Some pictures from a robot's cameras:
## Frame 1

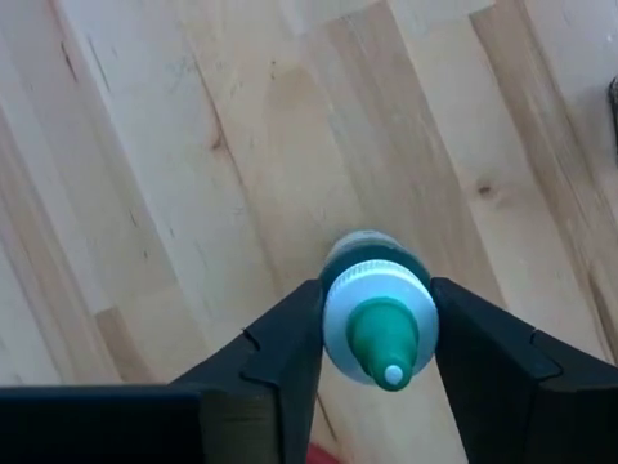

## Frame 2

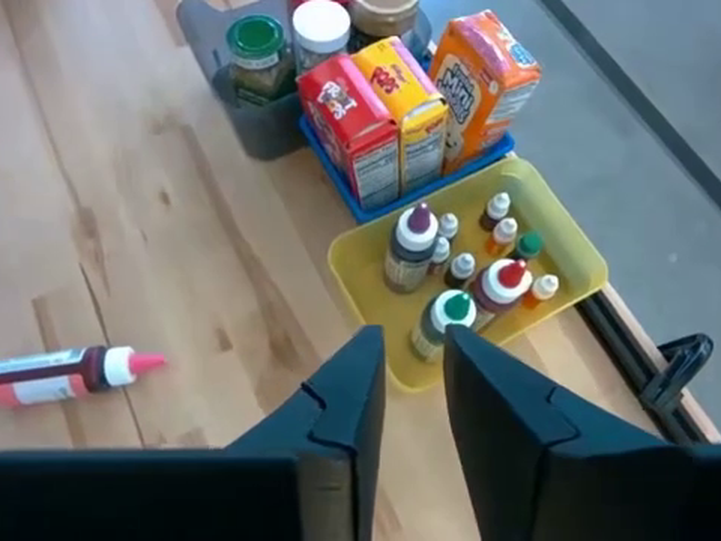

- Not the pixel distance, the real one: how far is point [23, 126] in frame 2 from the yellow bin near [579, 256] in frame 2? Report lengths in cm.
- 51.2cm.
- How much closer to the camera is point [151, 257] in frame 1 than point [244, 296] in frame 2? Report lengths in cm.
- 21.4cm.
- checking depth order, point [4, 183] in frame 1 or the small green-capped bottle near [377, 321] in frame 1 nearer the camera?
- The small green-capped bottle near [377, 321] in frame 1.
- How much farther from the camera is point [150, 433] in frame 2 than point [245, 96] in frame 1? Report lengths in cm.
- 18.0cm.
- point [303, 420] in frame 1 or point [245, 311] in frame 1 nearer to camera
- Point [303, 420] in frame 1.
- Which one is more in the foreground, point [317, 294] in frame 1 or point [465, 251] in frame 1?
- Point [317, 294] in frame 1.
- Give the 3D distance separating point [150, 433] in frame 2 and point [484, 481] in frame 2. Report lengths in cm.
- 35.1cm.
